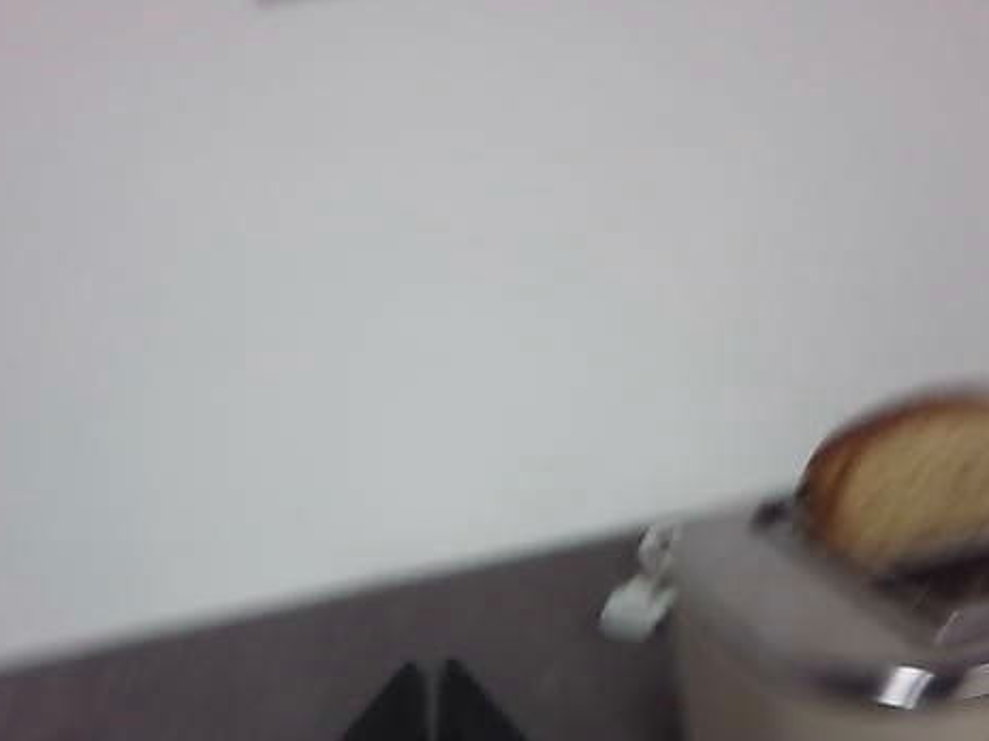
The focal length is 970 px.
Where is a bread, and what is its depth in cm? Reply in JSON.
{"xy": [940, 466], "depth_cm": 38.5}
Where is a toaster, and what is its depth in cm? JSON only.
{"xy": [893, 722], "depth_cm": 29.4}
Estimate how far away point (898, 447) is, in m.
0.380
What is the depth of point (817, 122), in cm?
75.9
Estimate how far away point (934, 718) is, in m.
0.291
